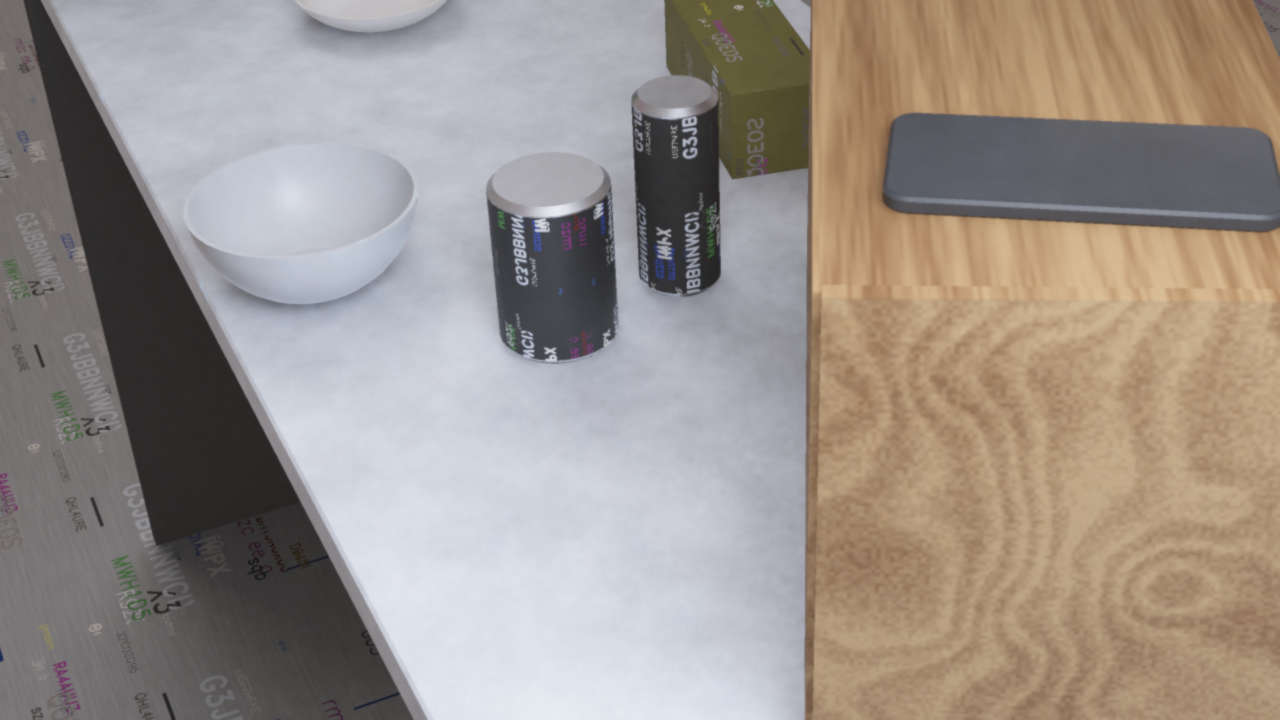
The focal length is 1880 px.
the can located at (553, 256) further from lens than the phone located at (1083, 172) Yes.
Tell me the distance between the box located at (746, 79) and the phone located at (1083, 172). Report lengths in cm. 55.2 centimeters.
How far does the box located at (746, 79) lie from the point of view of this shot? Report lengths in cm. 130.0 centimeters.
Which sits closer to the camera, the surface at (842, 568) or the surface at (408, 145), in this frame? The surface at (842, 568).
